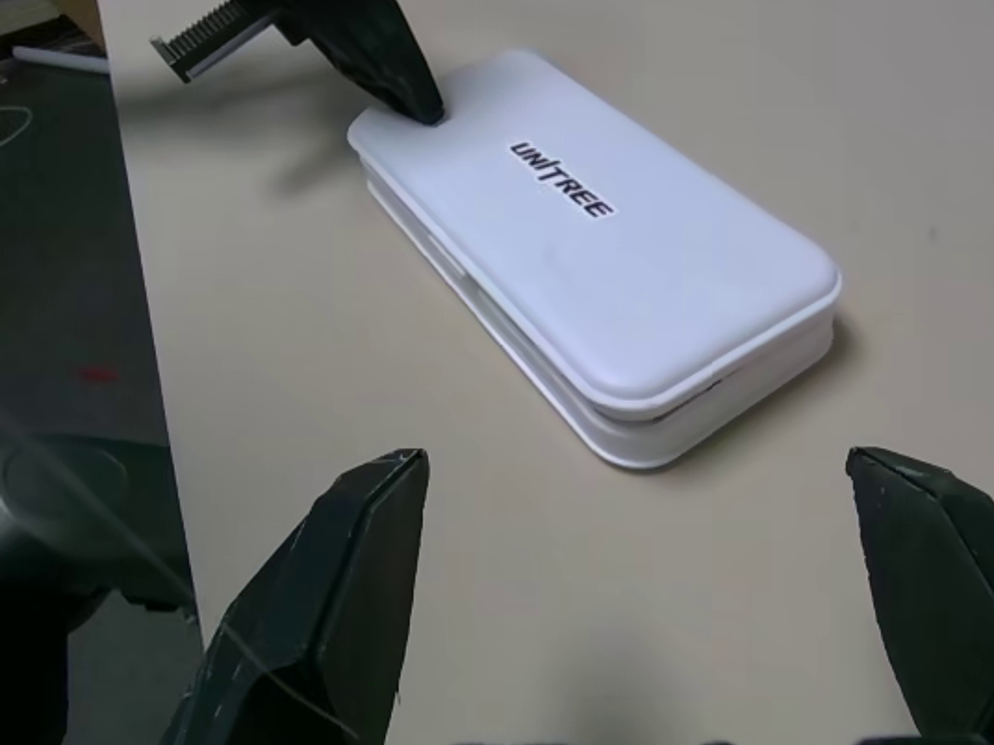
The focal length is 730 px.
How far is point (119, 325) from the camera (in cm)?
144.7
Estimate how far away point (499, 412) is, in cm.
22.4
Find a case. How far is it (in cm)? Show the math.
Location: (594, 251)
Opposite edges: (484, 328), (683, 156)
Apparent size = √((683 - 484)² + (328 - 156)²) = 263 px
Actual size ≈ 8.8 cm
Depth = focal length × actual size / apparent size = 730 × 8.8 / 263 = 24.4 cm
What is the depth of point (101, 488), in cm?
39.0
